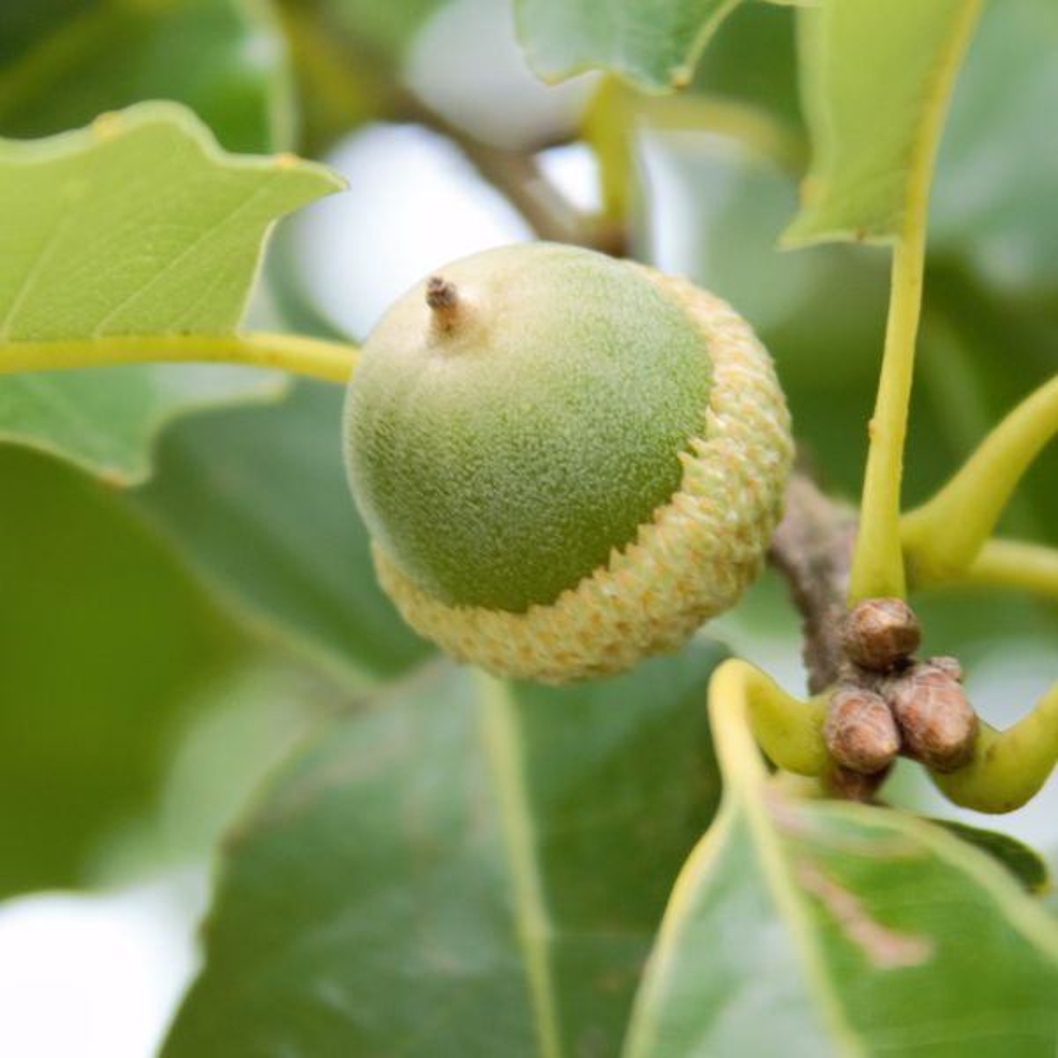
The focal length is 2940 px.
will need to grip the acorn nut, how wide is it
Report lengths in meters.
approx. 0.019 m

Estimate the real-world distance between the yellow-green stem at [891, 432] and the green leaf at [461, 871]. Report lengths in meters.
approx. 0.046 m

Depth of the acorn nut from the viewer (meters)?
approx. 0.122 m

